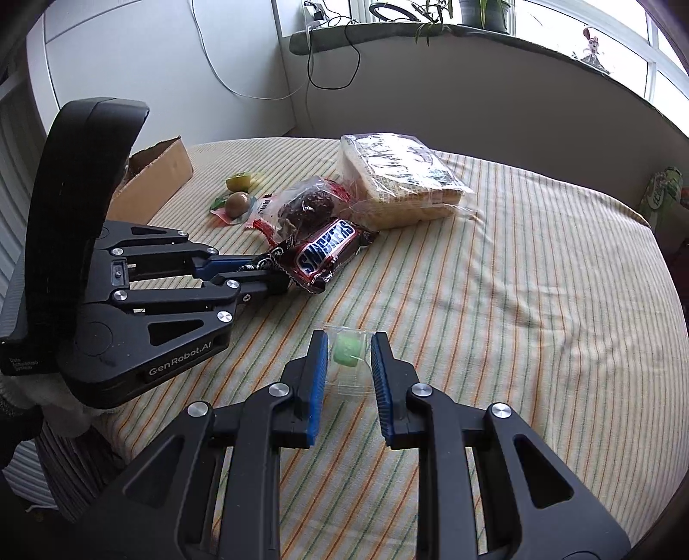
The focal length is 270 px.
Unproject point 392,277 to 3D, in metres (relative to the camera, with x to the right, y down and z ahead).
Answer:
(0.031, 0.003, 0.175)

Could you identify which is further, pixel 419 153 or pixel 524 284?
pixel 419 153

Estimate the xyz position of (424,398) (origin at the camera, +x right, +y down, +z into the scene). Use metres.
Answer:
(0.024, 0.038, 0.072)

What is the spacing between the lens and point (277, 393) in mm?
74

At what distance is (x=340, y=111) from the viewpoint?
655mm

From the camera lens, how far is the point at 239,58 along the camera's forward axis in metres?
0.464

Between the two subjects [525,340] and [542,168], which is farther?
[542,168]

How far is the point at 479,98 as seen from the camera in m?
0.473

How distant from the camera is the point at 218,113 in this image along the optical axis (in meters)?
0.493

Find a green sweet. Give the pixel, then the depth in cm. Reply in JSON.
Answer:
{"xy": [348, 351], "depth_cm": 12.6}

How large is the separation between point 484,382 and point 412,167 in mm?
163

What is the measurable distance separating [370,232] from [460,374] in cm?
12.0

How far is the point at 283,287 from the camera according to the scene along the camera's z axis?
16.8 cm

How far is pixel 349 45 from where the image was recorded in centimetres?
50.0

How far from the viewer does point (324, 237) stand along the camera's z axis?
0.580 ft

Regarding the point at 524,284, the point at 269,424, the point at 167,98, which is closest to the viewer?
the point at 269,424

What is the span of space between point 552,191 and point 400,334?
25.1 cm

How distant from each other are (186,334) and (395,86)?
69.6 cm
